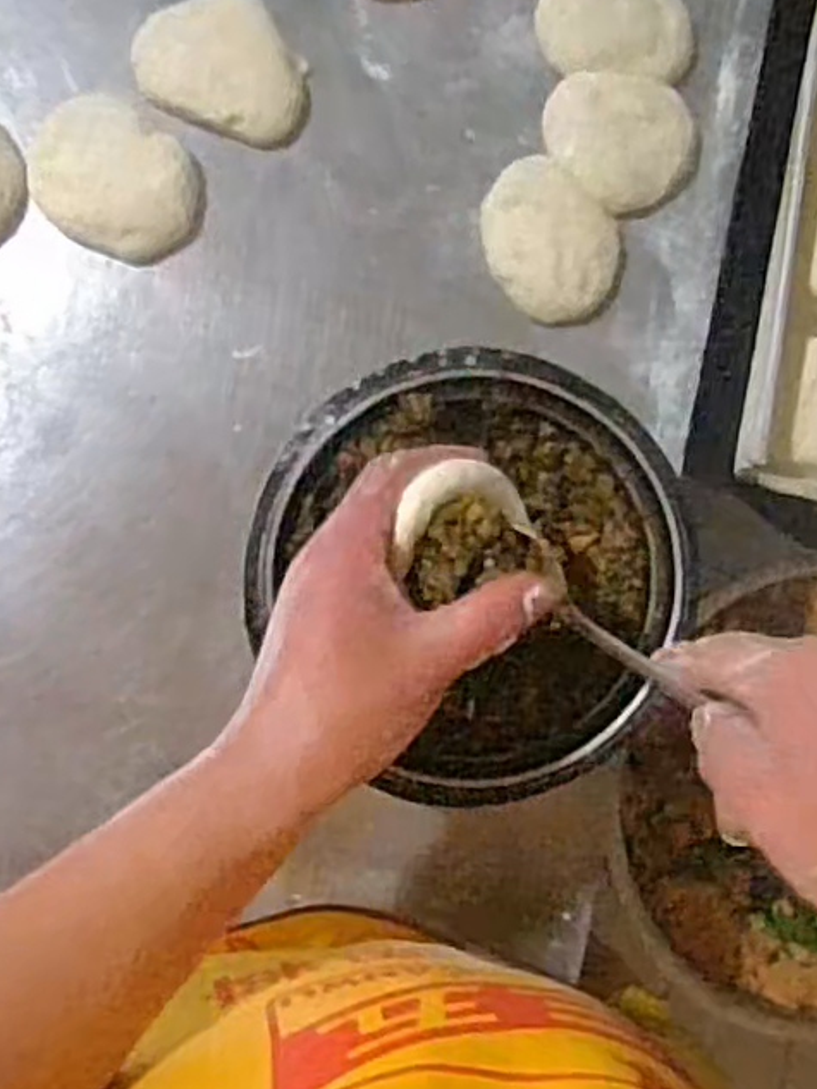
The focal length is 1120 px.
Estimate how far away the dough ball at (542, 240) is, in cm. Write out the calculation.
Edge pixels: (550, 157), (551, 327)
Physical size ≈ 8.6 cm
Apparent size = √((551 - 550)² + (327 - 157)²) = 170 px
Depth = focal length × physical size / apparent size = 1120 × 8.6 / 170 = 56.7 cm
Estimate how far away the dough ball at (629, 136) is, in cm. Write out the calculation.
Edge pixels: (542, 143), (698, 143)
Physical size ≈ 8.0 cm
Apparent size = 698 - 542 = 156 px
Depth = focal length × physical size / apparent size = 1120 × 8.0 / 156 = 57.4 cm
